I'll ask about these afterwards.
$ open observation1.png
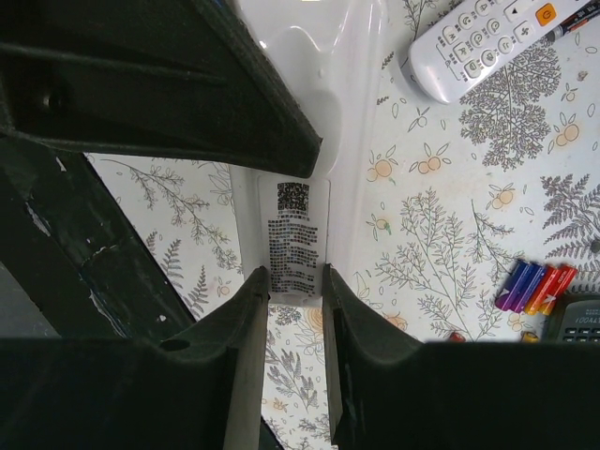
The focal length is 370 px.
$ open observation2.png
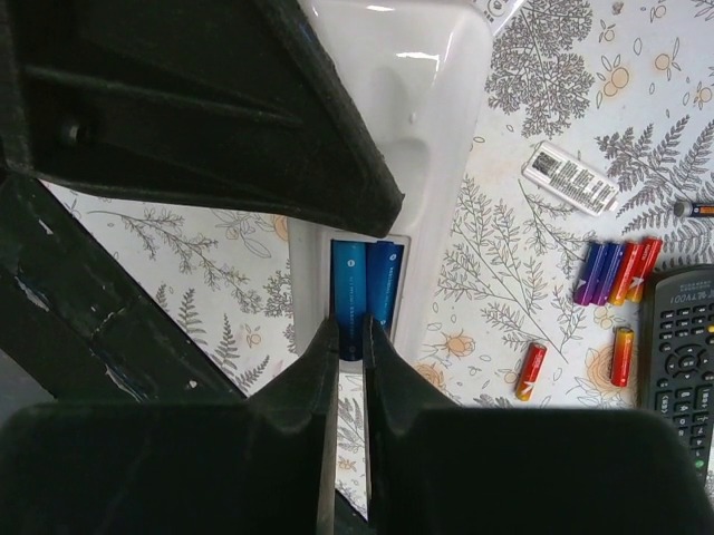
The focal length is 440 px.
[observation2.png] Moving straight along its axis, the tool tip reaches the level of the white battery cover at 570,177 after 5 inches.
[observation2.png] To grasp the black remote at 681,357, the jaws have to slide right.
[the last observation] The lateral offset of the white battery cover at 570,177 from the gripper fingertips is 5 inches right.
